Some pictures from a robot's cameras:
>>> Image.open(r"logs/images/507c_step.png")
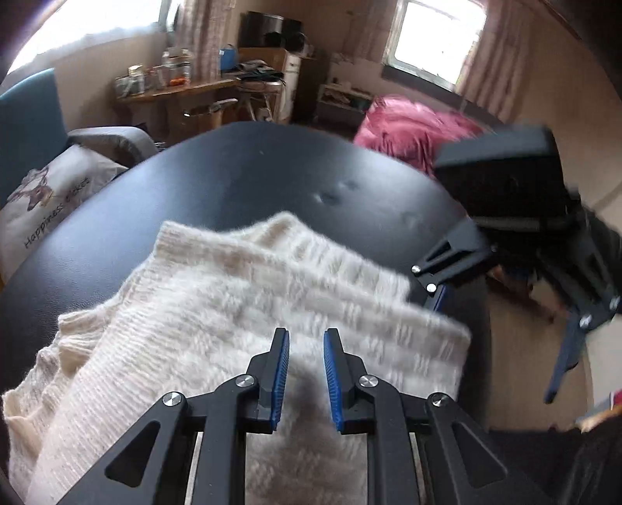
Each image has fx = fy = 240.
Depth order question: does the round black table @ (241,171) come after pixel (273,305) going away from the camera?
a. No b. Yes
b
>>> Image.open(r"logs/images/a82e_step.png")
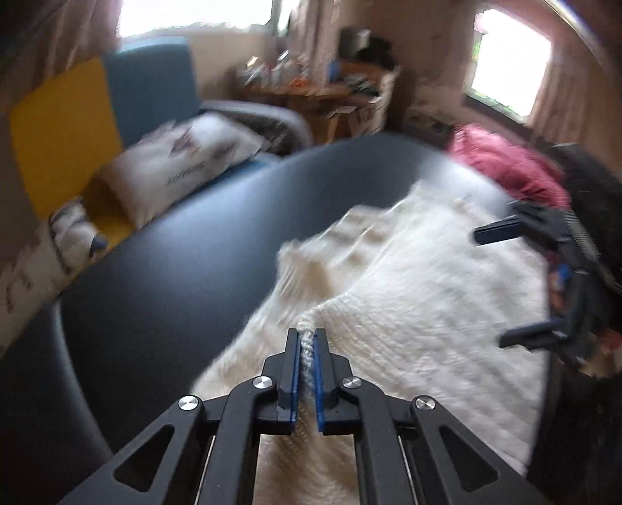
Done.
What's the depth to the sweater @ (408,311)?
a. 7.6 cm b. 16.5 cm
b
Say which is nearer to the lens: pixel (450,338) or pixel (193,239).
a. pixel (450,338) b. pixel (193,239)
a
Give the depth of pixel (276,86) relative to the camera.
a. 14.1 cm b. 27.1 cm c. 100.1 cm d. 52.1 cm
c
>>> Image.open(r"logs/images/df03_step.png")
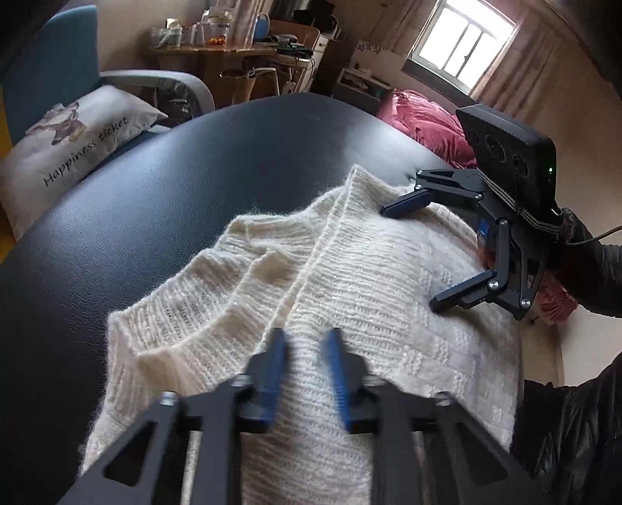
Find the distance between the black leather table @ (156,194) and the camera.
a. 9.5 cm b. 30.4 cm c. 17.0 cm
c
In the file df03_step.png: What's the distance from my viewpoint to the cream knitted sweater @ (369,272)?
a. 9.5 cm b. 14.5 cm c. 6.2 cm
b
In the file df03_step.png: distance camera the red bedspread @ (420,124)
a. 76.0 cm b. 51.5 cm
a
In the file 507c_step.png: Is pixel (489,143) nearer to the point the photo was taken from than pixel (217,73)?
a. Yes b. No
a
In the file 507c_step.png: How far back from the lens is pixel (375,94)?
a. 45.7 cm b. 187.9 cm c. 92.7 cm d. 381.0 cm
b
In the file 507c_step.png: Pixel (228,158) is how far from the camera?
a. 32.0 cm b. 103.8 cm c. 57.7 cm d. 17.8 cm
a
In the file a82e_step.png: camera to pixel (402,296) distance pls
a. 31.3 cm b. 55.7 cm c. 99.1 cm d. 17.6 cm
d
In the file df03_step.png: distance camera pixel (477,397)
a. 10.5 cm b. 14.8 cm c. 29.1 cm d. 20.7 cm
a
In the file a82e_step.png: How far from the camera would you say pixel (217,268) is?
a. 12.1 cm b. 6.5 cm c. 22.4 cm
c
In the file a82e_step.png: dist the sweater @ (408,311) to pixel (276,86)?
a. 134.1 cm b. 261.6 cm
a
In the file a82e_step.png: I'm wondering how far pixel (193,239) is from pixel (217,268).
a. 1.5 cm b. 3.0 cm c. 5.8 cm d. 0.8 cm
c
